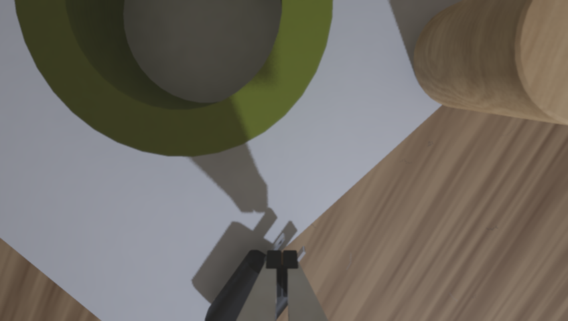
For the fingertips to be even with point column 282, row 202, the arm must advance 2.8 cm.
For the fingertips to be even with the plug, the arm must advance 0.6 cm.
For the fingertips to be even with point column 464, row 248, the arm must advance 2.8 cm.
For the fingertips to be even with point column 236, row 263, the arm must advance 2.8 cm.
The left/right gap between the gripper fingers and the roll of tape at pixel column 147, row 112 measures 5.0 cm to the left.
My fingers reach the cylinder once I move 6.3 cm to the right, 9.1 cm up and 4.4 cm back.
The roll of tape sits 13.7 cm from the camera.
